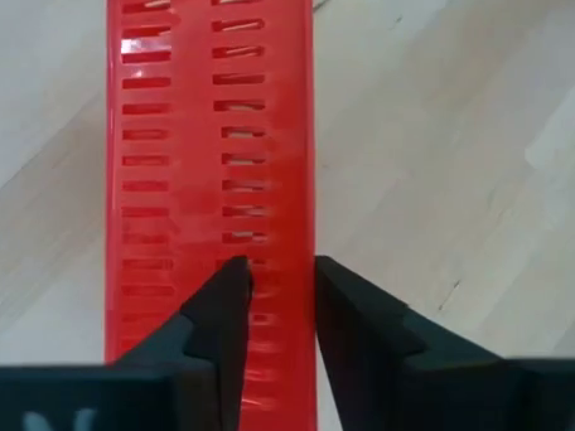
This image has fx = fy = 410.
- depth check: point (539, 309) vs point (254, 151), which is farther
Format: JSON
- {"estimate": "point (539, 309)"}
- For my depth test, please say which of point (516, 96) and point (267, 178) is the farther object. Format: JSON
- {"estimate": "point (516, 96)"}
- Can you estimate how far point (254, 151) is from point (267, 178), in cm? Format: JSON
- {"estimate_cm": 0.8}
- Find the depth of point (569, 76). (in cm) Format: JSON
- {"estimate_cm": 26.6}
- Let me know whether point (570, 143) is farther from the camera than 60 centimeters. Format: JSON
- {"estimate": false}
